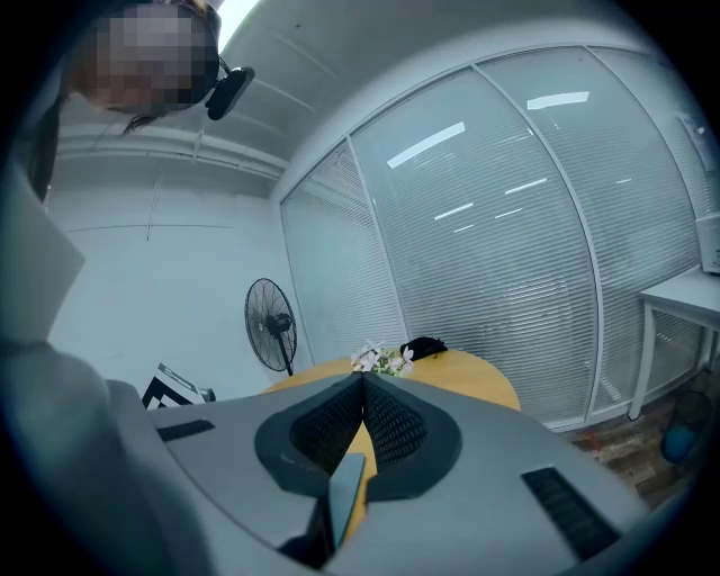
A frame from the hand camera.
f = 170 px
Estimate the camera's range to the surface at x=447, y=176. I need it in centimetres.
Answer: 79.8 cm
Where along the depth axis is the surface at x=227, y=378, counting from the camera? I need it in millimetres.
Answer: 1167 mm
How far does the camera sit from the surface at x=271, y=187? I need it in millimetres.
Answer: 1877 mm
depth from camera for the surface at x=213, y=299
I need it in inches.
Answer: 49.5 in
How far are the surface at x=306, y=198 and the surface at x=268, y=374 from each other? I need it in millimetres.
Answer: 1773 mm
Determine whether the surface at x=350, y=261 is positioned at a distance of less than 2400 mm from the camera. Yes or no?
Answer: yes
